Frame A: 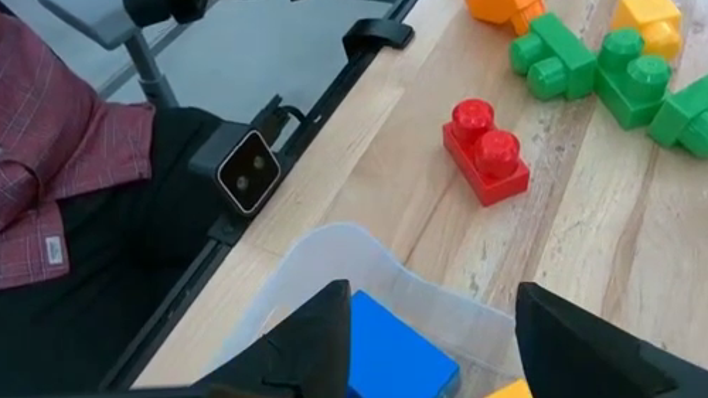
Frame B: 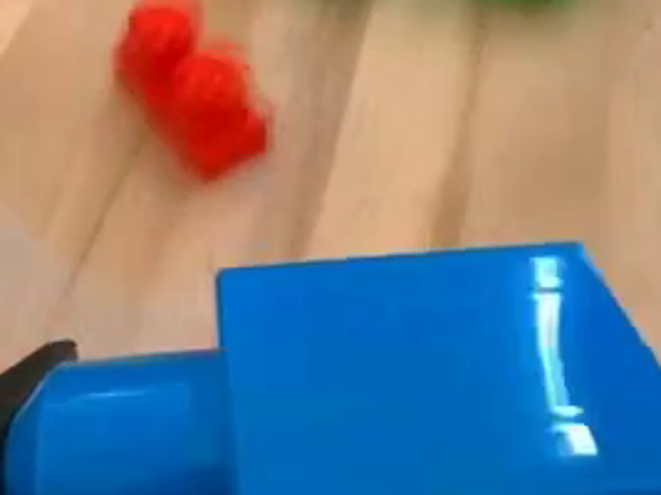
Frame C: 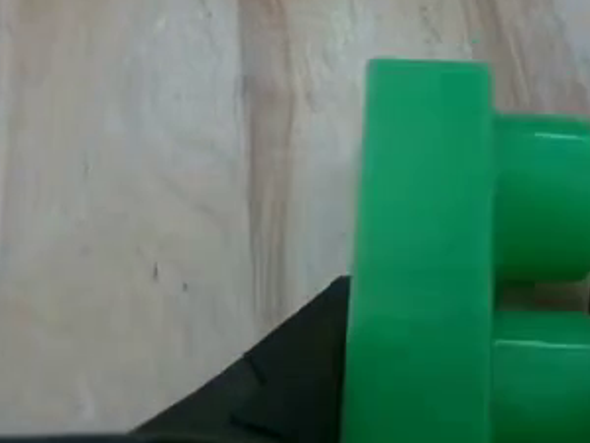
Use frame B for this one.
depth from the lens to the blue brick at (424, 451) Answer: 0.064 meters
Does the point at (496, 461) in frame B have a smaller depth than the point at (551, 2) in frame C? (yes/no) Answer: yes
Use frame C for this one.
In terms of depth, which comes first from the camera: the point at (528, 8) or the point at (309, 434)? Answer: the point at (309, 434)
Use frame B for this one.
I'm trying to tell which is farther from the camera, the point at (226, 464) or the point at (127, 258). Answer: the point at (127, 258)
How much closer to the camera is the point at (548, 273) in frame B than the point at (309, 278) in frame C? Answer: 0.038 meters
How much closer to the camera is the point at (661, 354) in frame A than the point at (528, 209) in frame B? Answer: 0.219 meters
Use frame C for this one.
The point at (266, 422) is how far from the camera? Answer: 0.063 meters
